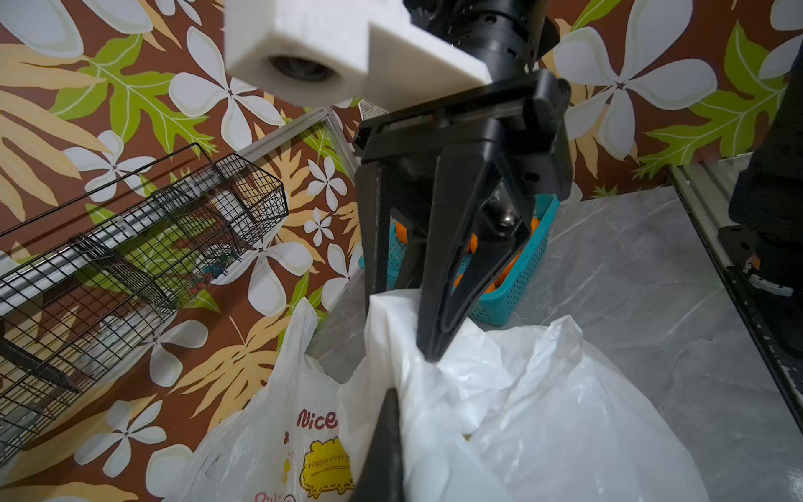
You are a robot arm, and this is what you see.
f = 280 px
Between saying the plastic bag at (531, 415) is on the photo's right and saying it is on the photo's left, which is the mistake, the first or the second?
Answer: the second
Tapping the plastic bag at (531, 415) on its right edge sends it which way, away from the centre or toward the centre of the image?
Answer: toward the centre
